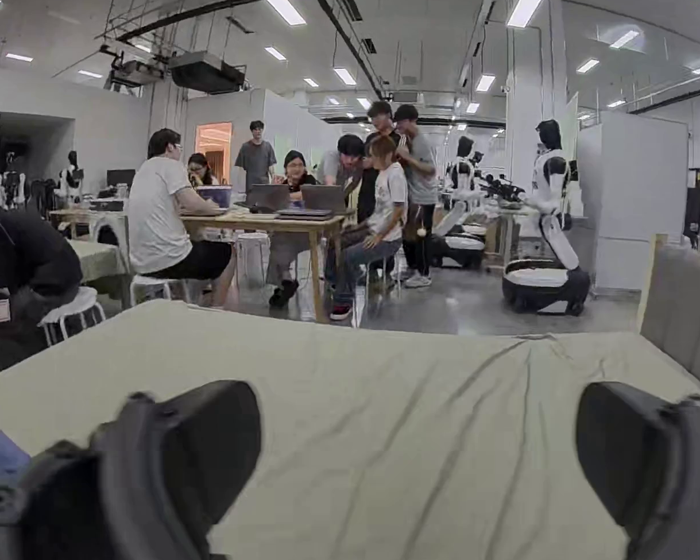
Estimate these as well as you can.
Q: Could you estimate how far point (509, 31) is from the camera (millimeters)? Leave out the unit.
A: 4291
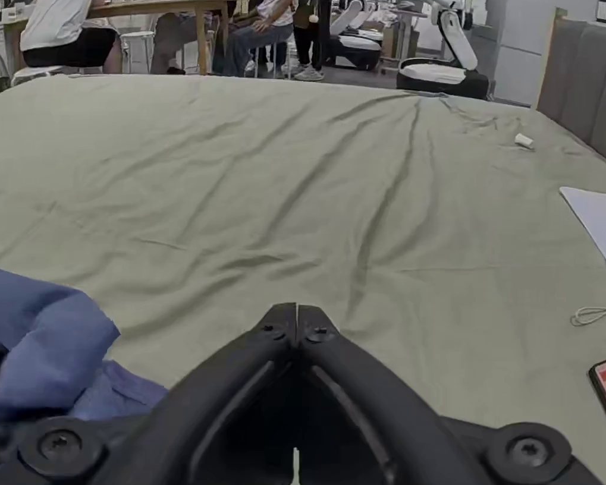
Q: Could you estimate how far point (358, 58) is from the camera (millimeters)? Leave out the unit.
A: 3226
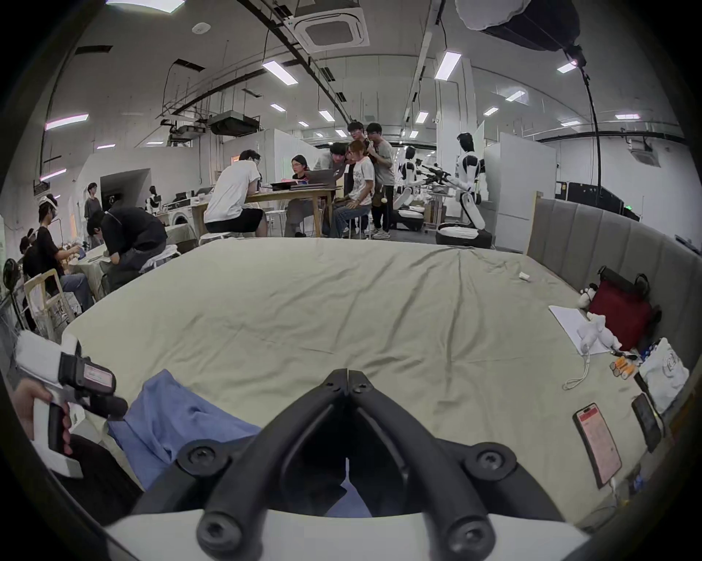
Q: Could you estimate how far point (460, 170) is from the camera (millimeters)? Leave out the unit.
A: 2049
